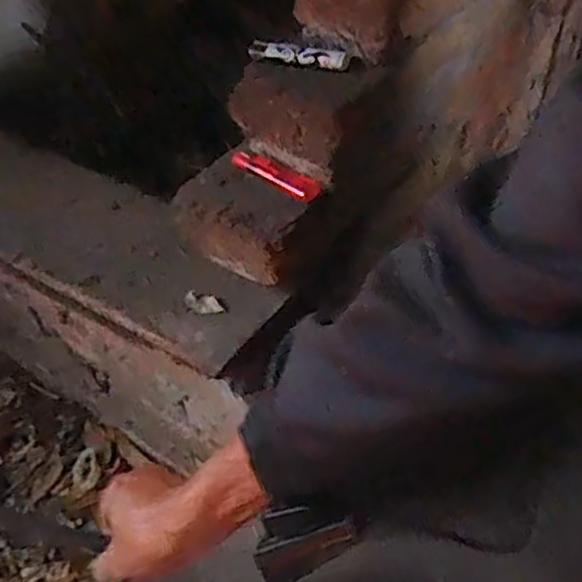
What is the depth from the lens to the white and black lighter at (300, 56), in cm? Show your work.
Edges: (247, 48), (351, 62)
Actual span across the line of sight ≈ 8.4 cm
Span in pixels = √((351 − 247)² + (62 − 48)²) = 105 px
Focal length ≈ 650 px
Distance = focal length × actual span ÷ span in pixels = 650 × 8.4 ÷ 105 = 52.0 cm
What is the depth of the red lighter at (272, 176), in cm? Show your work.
Edges: (232, 153), (320, 195)
Actual span across the line of sight ≈ 7.7 cm
Span in pixels = √((320 − 232)² + (195 − 153)²) = 98 px
Distance = focal length × actual span ÷ span in pixels = 650 × 7.7 ÷ 98 = 51.1 cm
